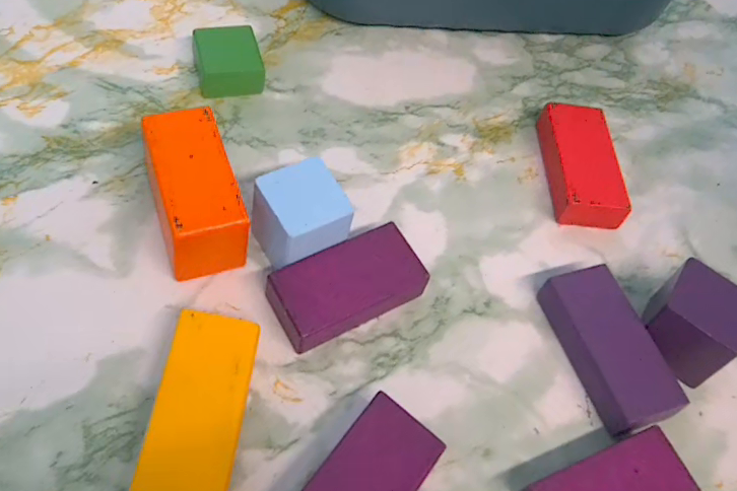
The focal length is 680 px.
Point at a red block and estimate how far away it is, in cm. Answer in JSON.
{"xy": [576, 143], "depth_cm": 32.5}
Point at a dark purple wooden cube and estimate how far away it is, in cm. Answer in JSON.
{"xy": [697, 317], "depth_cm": 25.9}
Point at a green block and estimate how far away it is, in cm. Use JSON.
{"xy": [224, 46], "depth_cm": 32.9}
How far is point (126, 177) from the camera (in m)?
0.295
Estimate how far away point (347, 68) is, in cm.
35.5
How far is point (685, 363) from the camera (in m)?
0.269
